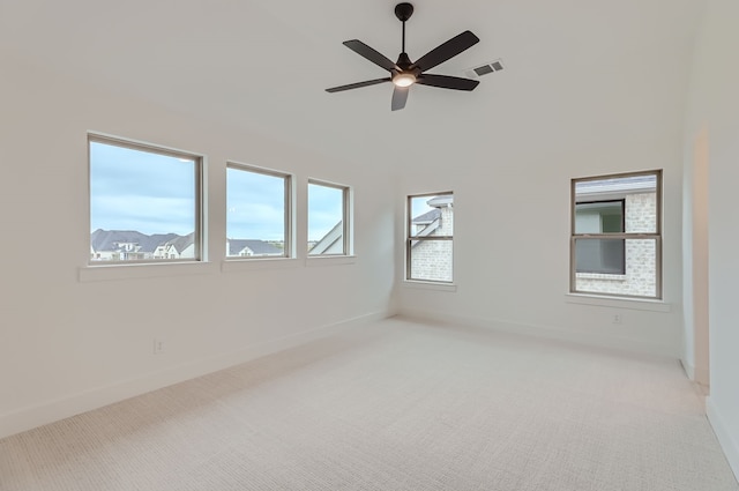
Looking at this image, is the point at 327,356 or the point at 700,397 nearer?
the point at 700,397

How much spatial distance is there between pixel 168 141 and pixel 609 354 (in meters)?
5.10

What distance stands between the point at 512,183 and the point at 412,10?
299 centimetres

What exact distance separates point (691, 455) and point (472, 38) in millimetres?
2860

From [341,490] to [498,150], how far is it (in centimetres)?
439

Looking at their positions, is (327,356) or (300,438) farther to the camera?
(327,356)

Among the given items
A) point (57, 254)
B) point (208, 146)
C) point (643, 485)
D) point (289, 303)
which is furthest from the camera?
point (289, 303)

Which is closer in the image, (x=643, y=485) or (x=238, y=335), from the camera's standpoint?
(x=643, y=485)

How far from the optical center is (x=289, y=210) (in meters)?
4.46

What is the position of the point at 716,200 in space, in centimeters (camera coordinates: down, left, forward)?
(-31, -235, 241)

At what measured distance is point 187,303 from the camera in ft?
11.0

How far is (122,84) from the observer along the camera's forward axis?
2830mm

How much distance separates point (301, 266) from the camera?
451cm

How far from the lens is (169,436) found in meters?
2.35

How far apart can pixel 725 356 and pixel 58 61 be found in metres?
4.85

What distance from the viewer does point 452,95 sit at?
4016 millimetres

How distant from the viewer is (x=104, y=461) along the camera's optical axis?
208cm

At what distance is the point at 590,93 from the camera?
362cm

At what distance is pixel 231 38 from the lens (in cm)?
283

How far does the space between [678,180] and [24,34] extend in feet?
19.2

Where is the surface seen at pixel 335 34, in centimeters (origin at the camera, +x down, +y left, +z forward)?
(-181, 29, 304)

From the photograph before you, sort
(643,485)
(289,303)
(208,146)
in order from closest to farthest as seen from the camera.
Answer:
(643,485), (208,146), (289,303)

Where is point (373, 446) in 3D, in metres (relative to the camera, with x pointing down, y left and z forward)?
(1.27, -0.03, 2.24)
